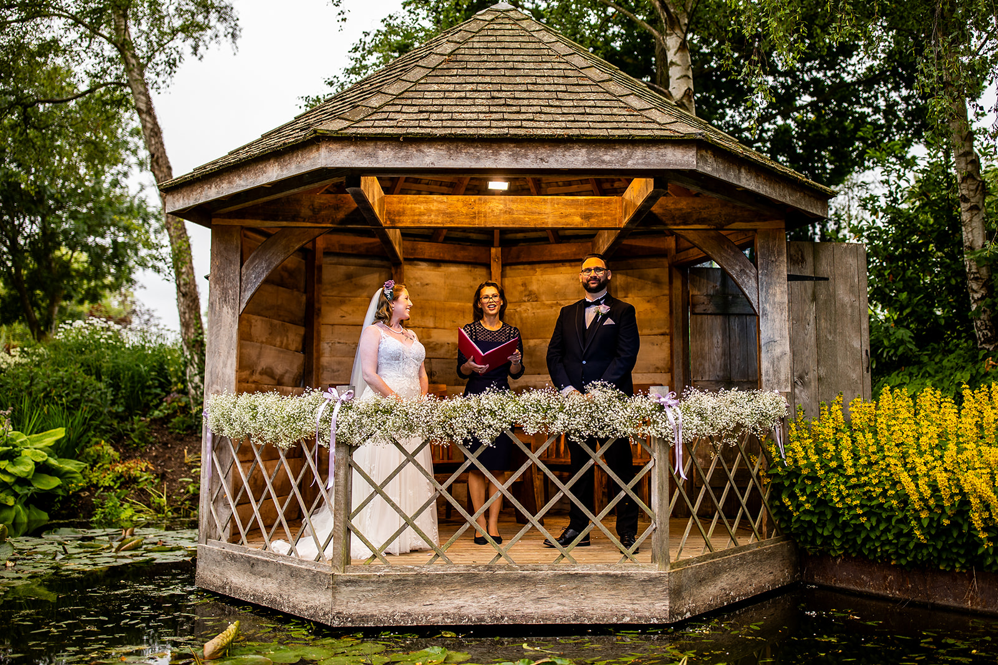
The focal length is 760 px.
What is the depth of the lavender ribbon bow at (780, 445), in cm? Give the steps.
Endpoints: (778, 420), (784, 464)
Actual size ≈ 33.8 cm
Size in the image = sqrt((784 - 778)^2 + (464 - 420)^2) = 44 px
Distance = focal length * actual size / size in the image = 760 * 33.8 / 44 = 583.8 cm
